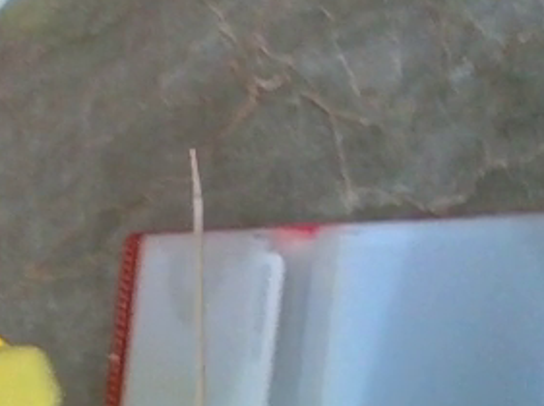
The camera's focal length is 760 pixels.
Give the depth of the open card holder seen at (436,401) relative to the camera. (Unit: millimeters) 156 millimeters
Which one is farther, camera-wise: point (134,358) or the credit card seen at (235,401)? Point (134,358)
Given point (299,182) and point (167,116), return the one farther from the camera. Point (167,116)
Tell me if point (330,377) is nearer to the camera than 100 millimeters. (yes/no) No
